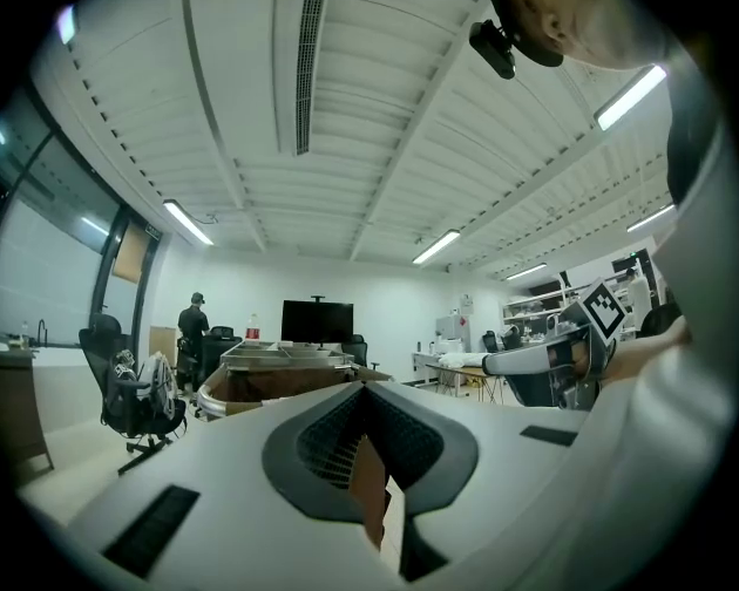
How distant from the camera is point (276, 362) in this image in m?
0.497

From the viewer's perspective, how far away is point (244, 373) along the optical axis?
1.393ft

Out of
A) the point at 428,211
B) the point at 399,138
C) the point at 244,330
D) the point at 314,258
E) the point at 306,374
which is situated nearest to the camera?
the point at 306,374

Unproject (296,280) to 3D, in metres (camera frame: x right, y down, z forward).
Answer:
(-1.477, -0.293, 3.397)

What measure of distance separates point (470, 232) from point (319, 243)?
2.900 metres

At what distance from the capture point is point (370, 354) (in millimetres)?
3579

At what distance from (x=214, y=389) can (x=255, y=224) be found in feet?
9.821

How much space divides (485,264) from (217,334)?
5677 millimetres

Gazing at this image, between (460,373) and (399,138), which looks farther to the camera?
(460,373)

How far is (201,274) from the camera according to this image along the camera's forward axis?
2736 mm

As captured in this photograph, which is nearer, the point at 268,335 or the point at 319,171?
the point at 319,171

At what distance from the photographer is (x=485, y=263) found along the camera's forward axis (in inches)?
166.45

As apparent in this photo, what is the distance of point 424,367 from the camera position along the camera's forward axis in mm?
3841

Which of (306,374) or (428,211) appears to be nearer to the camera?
(306,374)

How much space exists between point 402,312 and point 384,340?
30.62 inches

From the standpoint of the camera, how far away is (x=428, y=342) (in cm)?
403.8

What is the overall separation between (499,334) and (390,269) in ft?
9.264

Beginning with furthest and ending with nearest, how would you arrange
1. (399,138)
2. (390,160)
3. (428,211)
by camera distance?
(428,211)
(390,160)
(399,138)

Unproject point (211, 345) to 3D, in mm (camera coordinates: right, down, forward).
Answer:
(-1840, 597, 1619)

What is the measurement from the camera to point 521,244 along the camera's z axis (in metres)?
3.182

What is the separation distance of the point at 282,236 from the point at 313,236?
62.9 centimetres

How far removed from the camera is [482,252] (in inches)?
155.47

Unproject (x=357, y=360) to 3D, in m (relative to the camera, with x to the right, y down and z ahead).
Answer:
(-0.224, 1.201, 3.146)
